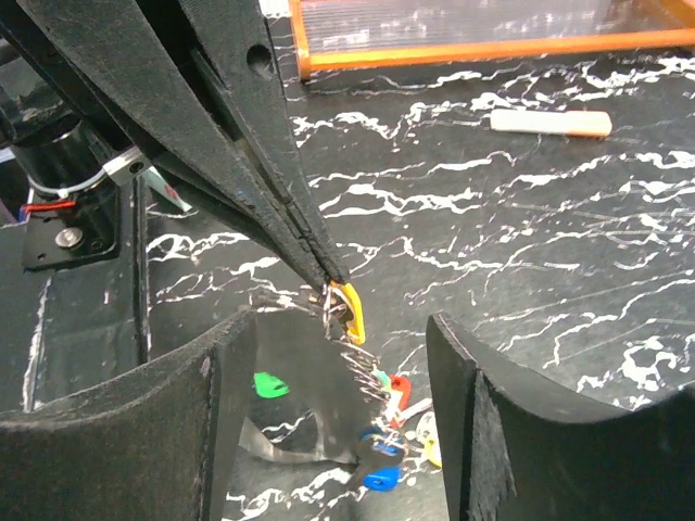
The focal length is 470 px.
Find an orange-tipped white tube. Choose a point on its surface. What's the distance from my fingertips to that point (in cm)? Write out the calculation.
Where the fingertips would meet: pixel (339, 321), depth ≈ 14.9 cm
Orange-tipped white tube: pixel (582, 124), depth ≈ 46.3 cm
Forward = object depth - fingertip depth = 46.3 - 14.9 = 31.4 cm
Right of the fingertips ≈ 22.3 cm
Down from the fingertips ≈ -15.7 cm
Straight-line distance = √(forward² + right² + down²) = √(31.4² + 22.3² + (-15.7)²) = 41.6 cm
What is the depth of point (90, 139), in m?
0.38
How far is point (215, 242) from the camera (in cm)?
38.0
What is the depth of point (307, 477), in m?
0.27
